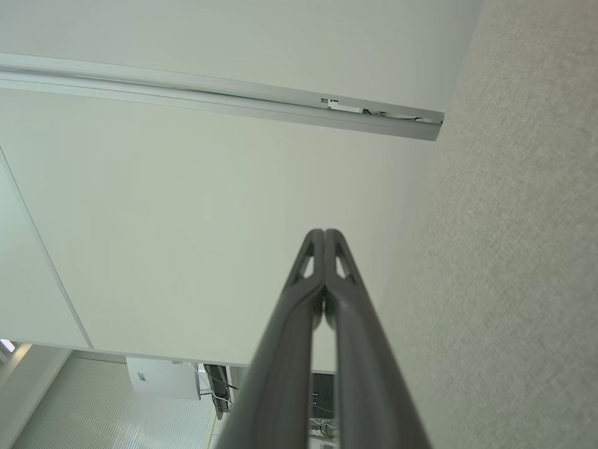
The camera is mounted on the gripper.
distance camera to the point at [233, 90]: 0.641 m
the point at [314, 17] compared to the point at [402, 189], nearer: The point at [314, 17]
proximity winner the point at [460, 325] vs the pale wall at [180, 219]: The point at [460, 325]
the point at [138, 222] depth value: 0.845 m
depth of the point at [327, 201]: 0.764 m
the point at [142, 332] camera depth: 1.126 m
real distance the pale wall at [180, 219] to the point at [327, 201]: 0.390 m
